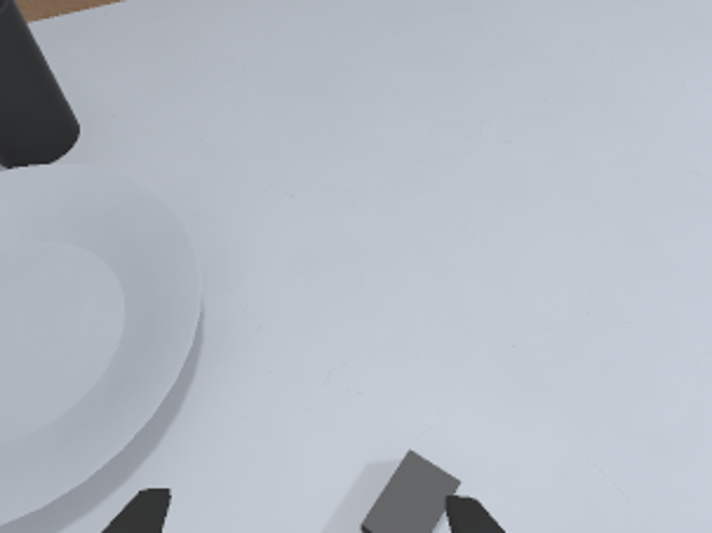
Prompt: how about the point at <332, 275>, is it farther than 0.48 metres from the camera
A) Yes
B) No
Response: B)

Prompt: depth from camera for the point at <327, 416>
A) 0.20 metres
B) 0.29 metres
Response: B)

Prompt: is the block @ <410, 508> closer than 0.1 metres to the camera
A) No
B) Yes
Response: A)

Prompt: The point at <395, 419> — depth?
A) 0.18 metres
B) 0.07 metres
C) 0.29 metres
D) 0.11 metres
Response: C)

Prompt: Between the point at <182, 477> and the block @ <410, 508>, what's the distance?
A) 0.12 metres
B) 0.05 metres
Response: A)

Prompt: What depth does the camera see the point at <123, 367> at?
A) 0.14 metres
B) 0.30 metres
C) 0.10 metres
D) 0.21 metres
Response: B)

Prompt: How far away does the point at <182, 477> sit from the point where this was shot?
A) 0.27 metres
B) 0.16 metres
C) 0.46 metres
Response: A)

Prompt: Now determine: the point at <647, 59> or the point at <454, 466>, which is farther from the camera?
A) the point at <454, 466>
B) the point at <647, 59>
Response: B)

